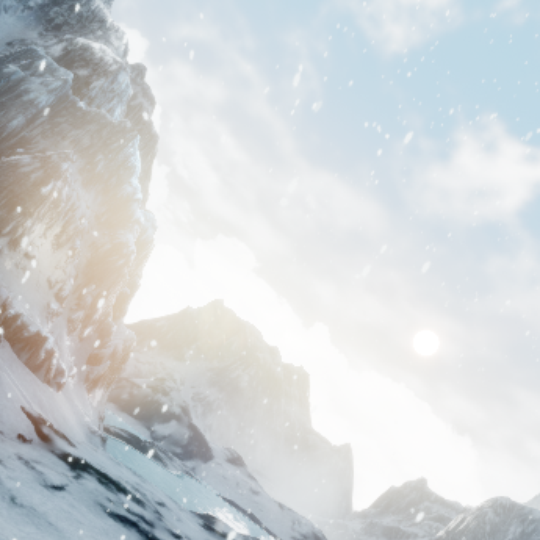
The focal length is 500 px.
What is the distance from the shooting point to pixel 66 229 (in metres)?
25.2

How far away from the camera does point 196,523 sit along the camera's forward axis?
20515 millimetres

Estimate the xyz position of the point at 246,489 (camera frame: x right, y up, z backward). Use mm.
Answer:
(-2486, -23605, -51231)

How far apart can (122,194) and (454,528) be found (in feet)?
232

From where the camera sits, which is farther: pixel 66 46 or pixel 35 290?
pixel 66 46

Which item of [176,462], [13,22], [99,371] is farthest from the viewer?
[176,462]

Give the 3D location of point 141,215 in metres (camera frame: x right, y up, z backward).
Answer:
(-8.03, 3.21, -32.39)

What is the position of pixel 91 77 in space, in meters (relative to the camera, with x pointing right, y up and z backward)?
(-10.25, 10.84, -30.74)

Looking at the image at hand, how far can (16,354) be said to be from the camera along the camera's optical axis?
761 inches

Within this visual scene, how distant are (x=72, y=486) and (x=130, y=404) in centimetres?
4345

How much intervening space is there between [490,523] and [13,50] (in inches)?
3045

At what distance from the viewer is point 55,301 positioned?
2398cm

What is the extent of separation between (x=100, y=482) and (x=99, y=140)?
1915 centimetres

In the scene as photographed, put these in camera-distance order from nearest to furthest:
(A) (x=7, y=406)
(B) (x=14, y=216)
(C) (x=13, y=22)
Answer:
(A) (x=7, y=406) → (B) (x=14, y=216) → (C) (x=13, y=22)

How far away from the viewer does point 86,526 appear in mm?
11377

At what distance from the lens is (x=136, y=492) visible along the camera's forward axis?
16311 millimetres

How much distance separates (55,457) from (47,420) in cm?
269

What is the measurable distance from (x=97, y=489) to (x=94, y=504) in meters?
1.18

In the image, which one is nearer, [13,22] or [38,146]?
[38,146]

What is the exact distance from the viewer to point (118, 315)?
105 feet

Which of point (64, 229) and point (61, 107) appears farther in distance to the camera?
point (61, 107)

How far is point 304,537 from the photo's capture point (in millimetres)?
48023

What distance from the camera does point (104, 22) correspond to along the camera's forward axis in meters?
36.0
